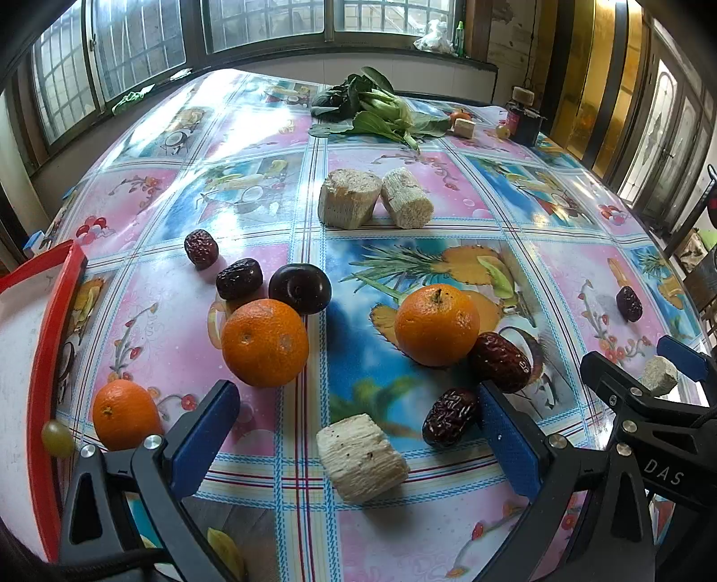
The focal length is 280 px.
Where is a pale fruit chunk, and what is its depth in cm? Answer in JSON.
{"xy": [359, 461], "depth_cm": 7.3}
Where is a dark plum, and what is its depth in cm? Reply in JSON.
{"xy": [300, 285], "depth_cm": 12.1}
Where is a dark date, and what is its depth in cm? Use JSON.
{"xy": [454, 411], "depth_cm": 9.4}
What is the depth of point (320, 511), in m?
0.084
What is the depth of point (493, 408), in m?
0.089
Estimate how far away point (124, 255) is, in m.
0.171
